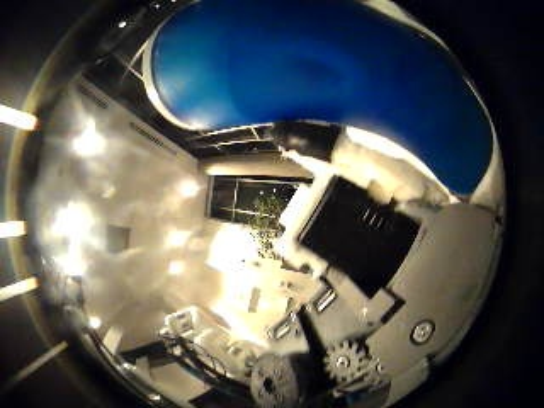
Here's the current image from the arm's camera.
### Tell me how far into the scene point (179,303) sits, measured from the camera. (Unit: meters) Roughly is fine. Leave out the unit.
2.2

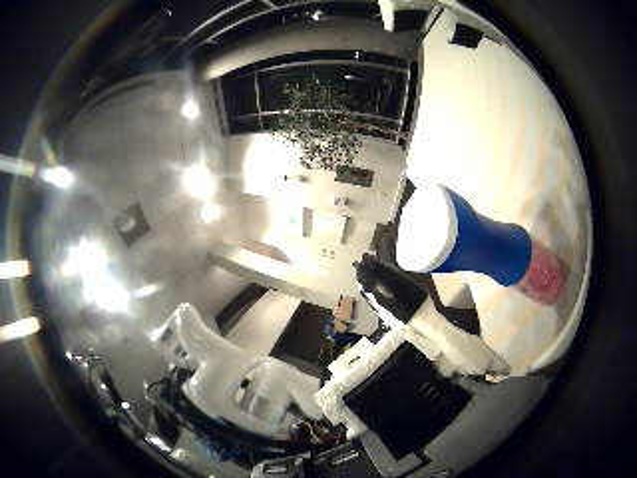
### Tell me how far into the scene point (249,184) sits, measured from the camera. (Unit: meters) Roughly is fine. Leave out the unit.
3.0

